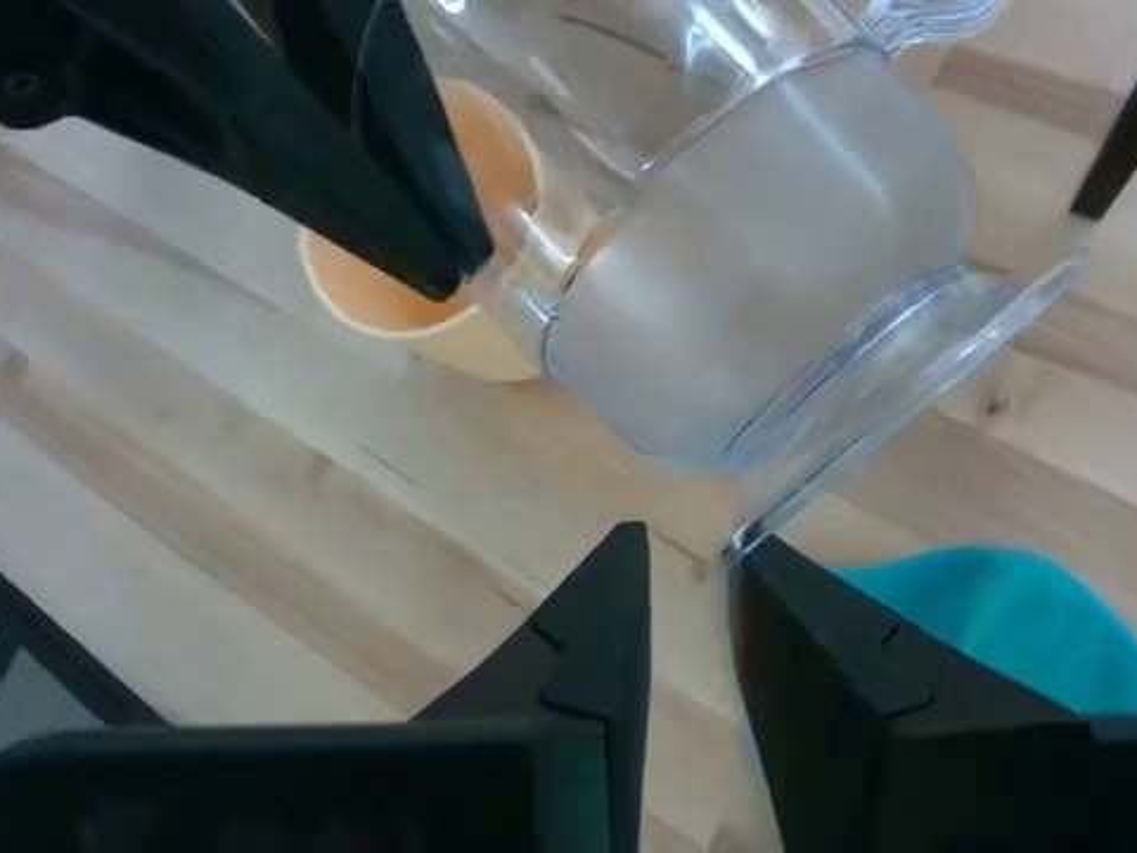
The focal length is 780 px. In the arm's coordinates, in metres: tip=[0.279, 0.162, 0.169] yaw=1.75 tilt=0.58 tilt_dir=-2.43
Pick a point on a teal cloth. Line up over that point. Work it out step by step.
Teal cloth: pixel (996, 600)
Spot straight below the gripper: (817, 539)
Error right in the picture: about 0.057 m
Error up in the picture: about -0.020 m
Picture right, in the arm's axes = (cos(yaw), sin(yaw)) = (cos(1.75), sin(1.75)) = (-0.178, 0.984)
Picture up, in the arm's axes = (-sin(yaw), cos(yaw)) = (-0.984, -0.178)
Move = error right * picture right + error up * picture up = 0.057 * (-0.178, 0.984) + (-0.020) * (-0.984, -0.178) = (0.010, 0.060) m
Goal = tip + move = (0.279, 0.162) + (0.010, 0.060) = (0.289, 0.222) m
Distance to move = sqrt(0.010^2 + 0.060^2) = 0.061 m
Lined up already (within 0.02 m)? 0.061 >= 0.02, so no
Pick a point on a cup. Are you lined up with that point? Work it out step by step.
Cup: pixel (448, 330)
Spot straight below the gripper: (817, 539)
Error right in the picture: about -0.100 m
Error up in the picture: about 0.062 m
Picture right, in the arm's axes = (cos(yaw), sin(yaw)) = (cos(1.75), sin(1.75)) = (-0.178, 0.984)
Picture up, in the arm's axes = (-sin(yaw), cos(yaw)) = (-0.984, -0.178)
Move = error right * picture right + error up * picture up = -0.100 * (-0.178, 0.984) + 0.062 * (-0.984, -0.178) = (-0.043, -0.109) m
Goal = tip + move = (0.279, 0.162) + (-0.043, -0.109) = (0.236, 0.053) m
Distance to move = sqrt((-0.043)^2 + (-0.109)^2) = 0.117 m
Lined up (within 0.02 m)? 0.117 >= 0.02, so no
